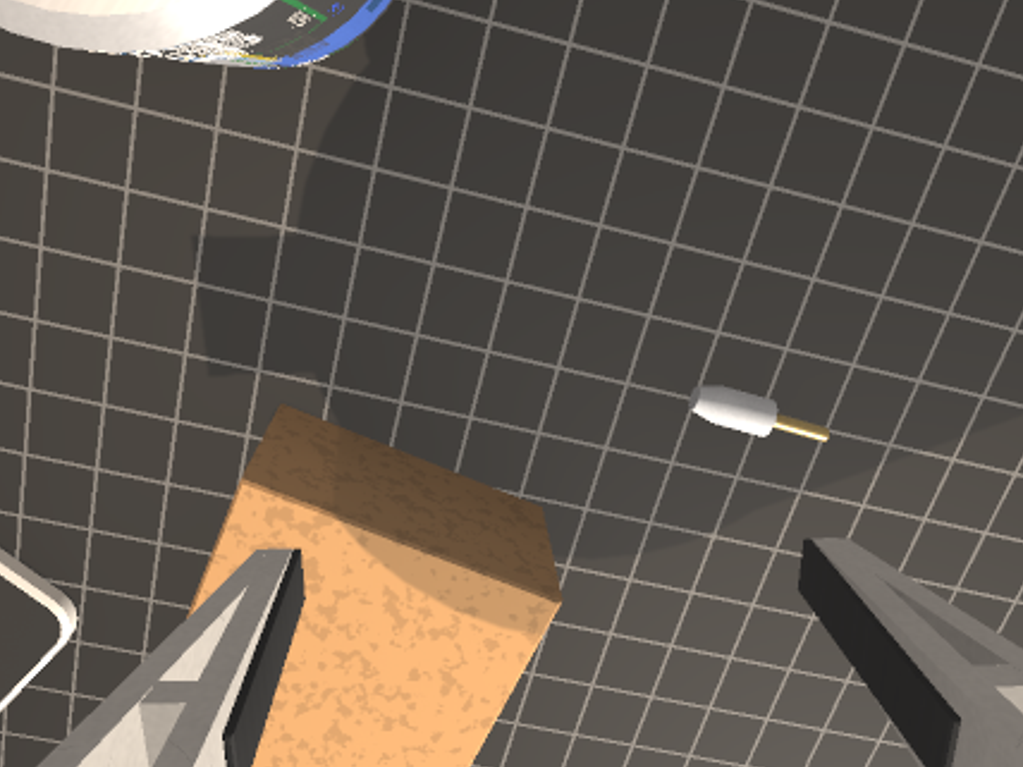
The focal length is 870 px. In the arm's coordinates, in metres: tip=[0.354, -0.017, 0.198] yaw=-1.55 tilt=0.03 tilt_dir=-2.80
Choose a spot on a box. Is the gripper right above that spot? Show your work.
Box: at (378, 641)
Going straight down, the gripper lands at: (494, 300)
Error right in the picture ≈ -0.030 m
Error up in the picture ≈ -0.071 m
Picture right, in the arm's axes = (cos(yaw), sin(yaw)) = (cos(-1.55), sin(-1.55)) = (0.021, -1.000)
Picture up, in the arm's axes = (-sin(yaw), cos(yaw)) = (1.000, 0.021)
Move = error right × picture right + error up × picture up = -0.030 × (0.021, -1.000) + (-0.071) × (1.000, 0.021) = (-0.072, 0.029) m
Goal = tip + move = (0.354, -0.017) + (-0.072, 0.029) = (0.282, 0.012) m
Distance to move = √((-0.072)² + 0.029²) = 0.078 m
Lined up (within 0.02 m)? 0.078 ≥ 0.02, so no
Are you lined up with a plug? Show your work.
Plug: at (749, 412)
Going straight down, the gripper lands at: (494, 300)
Error right in the picture ≈ 0.067 m
Error up in the picture ≈ -0.029 m
Picture right, in the arm's axes = (cos(yaw), sin(yaw)) = (cos(-1.55), sin(-1.55)) = (0.021, -1.000)
Picture up, in the arm's axes = (-sin(yaw), cos(yaw)) = (1.000, 0.021)
Move = error right × picture right + error up × picture up = 0.067 × (0.021, -1.000) + (-0.029) × (1.000, 0.021) = (-0.028, -0.068) m
Goal = tip + move = (0.354, -0.017) + (-0.028, -0.068) = (0.326, -0.085) m
Distance to move = √((-0.028)² + (-0.068)²) = 0.074 m
Lined up (within 0.02 m)? 0.074 ≥ 0.02, so no
